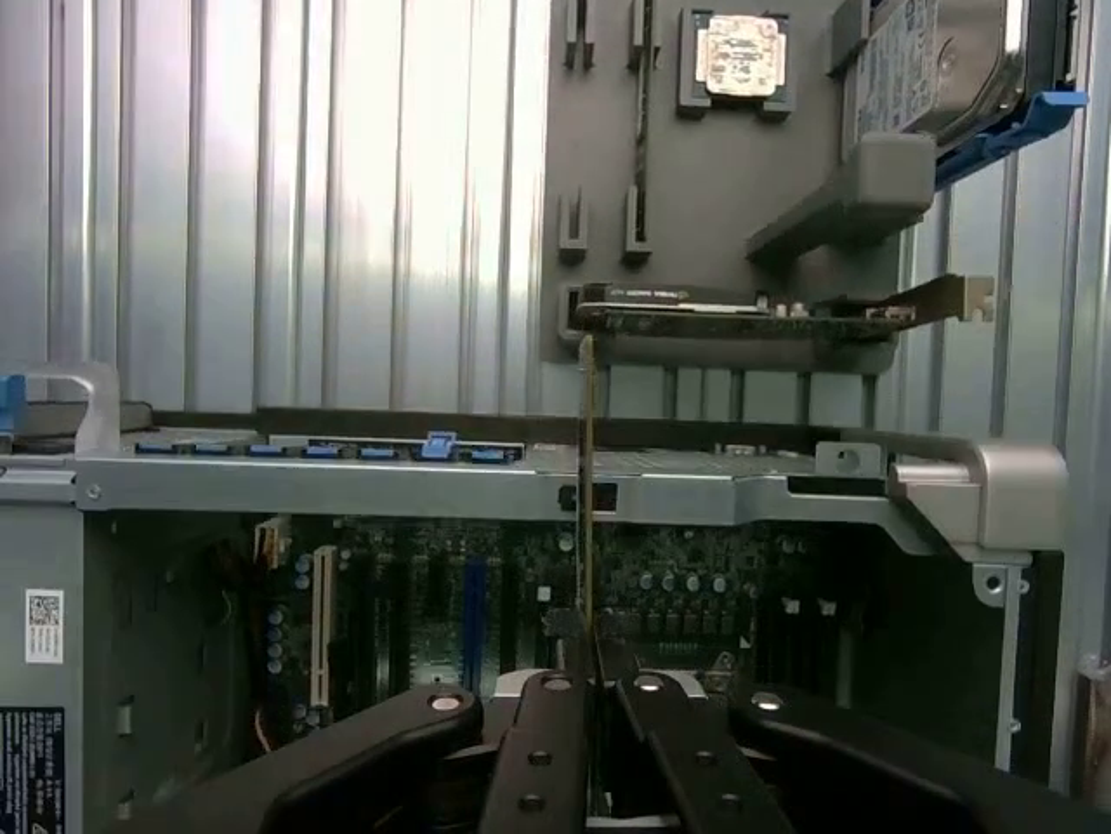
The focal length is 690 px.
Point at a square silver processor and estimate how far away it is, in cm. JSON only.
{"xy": [742, 51], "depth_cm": 37.4}
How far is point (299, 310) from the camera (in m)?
0.392
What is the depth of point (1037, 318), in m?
0.408
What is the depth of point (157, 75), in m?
0.387
